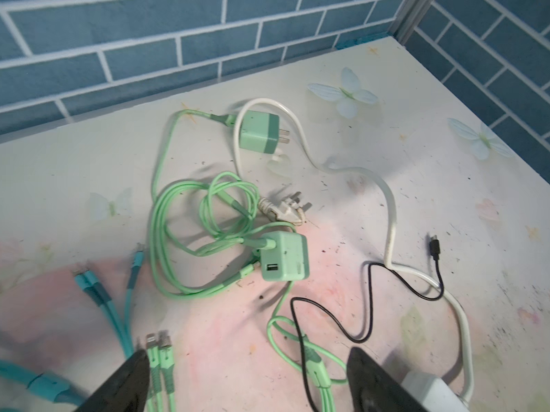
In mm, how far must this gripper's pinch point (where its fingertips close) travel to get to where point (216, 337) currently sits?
123

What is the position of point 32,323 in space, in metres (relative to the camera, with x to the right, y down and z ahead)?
(-0.198, 0.089, 0.157)

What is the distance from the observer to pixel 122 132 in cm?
25.9

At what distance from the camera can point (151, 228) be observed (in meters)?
0.215

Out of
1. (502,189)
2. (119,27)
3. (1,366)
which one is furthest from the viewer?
(502,189)

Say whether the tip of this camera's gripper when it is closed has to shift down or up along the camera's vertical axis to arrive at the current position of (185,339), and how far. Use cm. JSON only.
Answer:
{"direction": "down", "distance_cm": 5.0}

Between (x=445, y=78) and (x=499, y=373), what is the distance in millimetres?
505

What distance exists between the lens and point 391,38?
0.519 meters

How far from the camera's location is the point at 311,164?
0.315 metres

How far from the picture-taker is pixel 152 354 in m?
0.170

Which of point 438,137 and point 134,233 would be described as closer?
point 134,233

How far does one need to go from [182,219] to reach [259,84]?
23.2cm

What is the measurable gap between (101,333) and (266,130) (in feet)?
0.823

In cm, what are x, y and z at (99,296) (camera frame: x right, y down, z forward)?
(-15.1, 7.2, 17.6)

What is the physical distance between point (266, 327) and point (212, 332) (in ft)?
0.161

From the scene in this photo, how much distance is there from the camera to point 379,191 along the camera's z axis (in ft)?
1.069

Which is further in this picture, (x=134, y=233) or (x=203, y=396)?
(x=134, y=233)

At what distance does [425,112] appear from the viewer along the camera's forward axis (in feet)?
1.424

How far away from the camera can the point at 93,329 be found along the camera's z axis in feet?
0.552

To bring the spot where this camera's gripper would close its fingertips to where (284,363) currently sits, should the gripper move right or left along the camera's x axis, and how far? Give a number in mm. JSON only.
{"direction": "right", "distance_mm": 20}

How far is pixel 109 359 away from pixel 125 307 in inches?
1.51

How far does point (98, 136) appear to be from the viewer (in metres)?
0.248

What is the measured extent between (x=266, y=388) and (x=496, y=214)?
1.258 feet

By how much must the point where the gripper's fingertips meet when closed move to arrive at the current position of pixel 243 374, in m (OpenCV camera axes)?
(-0.015, 0.077, 0.098)

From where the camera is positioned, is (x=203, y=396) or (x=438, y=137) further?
(x=438, y=137)

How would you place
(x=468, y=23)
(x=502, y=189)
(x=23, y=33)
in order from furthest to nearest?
(x=468, y=23) → (x=502, y=189) → (x=23, y=33)

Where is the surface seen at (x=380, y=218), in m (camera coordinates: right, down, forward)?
(0.127, 0.016, 0.305)
